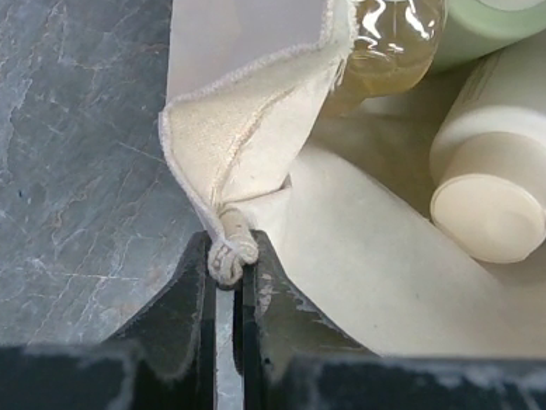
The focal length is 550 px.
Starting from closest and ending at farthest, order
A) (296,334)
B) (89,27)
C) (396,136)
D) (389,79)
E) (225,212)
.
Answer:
1. (296,334)
2. (225,212)
3. (389,79)
4. (396,136)
5. (89,27)

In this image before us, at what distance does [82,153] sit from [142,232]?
6.3 centimetres

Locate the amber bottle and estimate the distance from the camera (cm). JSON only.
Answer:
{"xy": [396, 27], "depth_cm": 20.0}

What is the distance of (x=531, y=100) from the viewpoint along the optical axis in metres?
0.238

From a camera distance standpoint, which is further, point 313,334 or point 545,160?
point 545,160

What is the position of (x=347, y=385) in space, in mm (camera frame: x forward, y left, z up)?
(33, -4, -11)

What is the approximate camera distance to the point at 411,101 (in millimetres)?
321

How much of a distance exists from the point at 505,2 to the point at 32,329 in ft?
1.063

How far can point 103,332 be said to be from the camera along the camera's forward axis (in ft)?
1.159

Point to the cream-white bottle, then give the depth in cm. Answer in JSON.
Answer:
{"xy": [520, 153], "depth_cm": 22.8}

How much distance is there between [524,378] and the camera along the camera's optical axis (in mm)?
34

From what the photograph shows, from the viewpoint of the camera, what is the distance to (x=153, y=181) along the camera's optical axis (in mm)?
347

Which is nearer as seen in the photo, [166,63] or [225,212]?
[225,212]

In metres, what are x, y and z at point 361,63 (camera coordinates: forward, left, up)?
(0.209, -0.034, 0.054)

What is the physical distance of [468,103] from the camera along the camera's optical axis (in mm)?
251

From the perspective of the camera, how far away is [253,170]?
0.136m

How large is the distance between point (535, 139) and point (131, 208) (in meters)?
0.232

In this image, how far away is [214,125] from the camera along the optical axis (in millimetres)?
123

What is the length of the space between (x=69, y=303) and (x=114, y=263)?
39 mm
